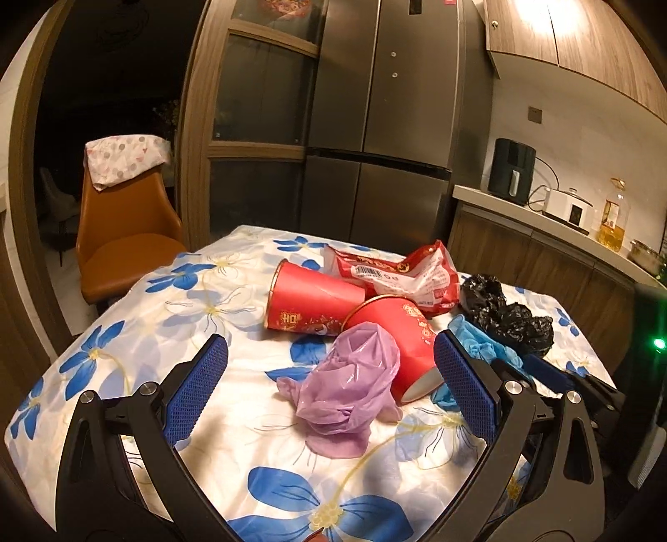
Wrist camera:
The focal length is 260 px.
**Question:** To grasp the red paper cup near (307, 299), what opening width is needed?
**Answer:** 7.0 cm

**Question:** Pick the nearer of the red paper cup near (307, 299) and the purple plastic bag near (346, 392).
**Answer:** the purple plastic bag

**Question:** Guess how far the black plastic bag near (512, 324) is from the lens.
**Answer:** 21.2 cm

